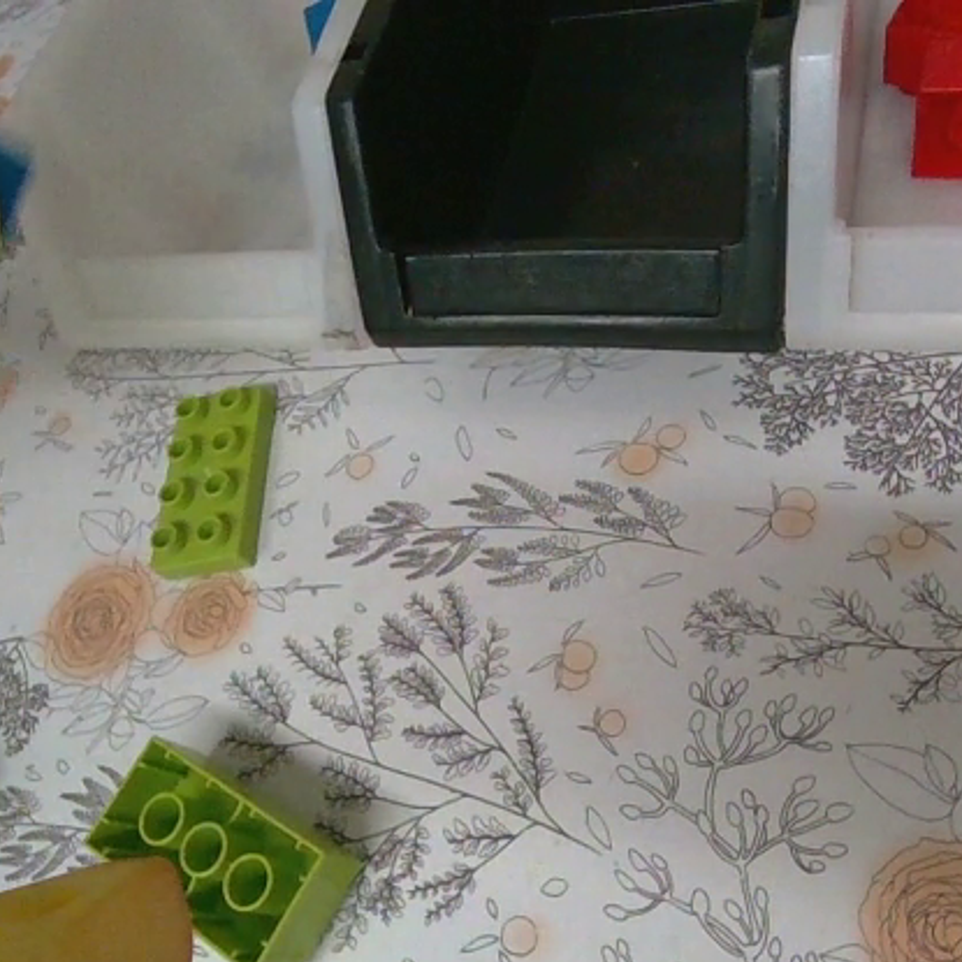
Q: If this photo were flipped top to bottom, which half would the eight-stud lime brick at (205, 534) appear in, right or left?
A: Left
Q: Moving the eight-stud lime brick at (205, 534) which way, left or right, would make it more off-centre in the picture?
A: Left
